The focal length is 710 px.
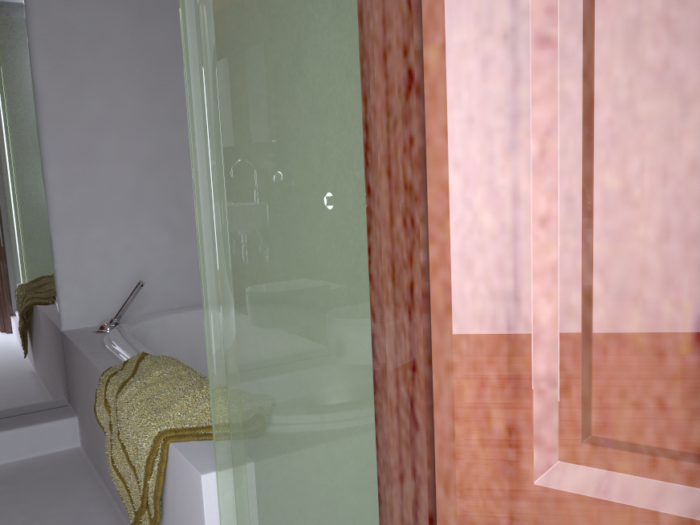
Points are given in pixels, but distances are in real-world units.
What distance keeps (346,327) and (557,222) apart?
0.53 metres

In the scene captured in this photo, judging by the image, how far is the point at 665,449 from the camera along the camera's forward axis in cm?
49

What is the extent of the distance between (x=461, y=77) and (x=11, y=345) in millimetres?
2804

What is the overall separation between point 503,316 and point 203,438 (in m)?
1.28

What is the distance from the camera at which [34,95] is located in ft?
9.34

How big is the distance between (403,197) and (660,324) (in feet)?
0.78

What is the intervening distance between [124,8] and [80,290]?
1202mm

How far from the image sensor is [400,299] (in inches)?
25.3

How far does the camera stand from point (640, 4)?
0.46 m

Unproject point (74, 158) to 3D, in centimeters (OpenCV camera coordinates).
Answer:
(-114, -43, 296)

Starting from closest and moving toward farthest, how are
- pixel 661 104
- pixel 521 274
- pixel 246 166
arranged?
pixel 661 104 < pixel 521 274 < pixel 246 166

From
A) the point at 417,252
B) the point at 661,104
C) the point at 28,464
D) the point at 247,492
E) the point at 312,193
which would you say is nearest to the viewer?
the point at 661,104

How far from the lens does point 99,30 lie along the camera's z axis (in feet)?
9.75

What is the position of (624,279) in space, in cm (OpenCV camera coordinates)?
(19, 1, 49)

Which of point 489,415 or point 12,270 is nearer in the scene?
point 489,415

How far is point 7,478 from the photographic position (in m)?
2.61

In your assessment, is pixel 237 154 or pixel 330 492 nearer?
pixel 330 492

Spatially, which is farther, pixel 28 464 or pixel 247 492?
pixel 28 464

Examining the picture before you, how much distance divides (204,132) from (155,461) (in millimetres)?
842

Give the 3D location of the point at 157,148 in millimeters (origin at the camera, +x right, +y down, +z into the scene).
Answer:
(-843, -501, 3133)

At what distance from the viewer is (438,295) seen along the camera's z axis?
57 centimetres

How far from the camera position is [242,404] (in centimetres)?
139

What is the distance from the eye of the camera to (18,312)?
9.45 feet
